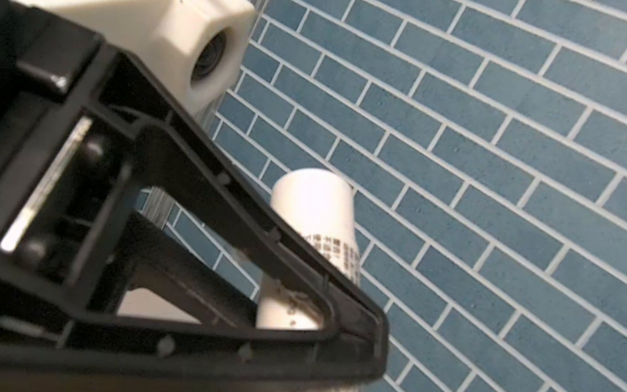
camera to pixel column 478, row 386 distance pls 54.1 cm
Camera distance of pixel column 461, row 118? 60.0 cm
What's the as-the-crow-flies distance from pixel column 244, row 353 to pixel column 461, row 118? 56.1 cm
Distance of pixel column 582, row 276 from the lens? 50.4 cm
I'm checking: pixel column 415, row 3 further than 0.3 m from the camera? yes
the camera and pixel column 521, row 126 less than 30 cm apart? no
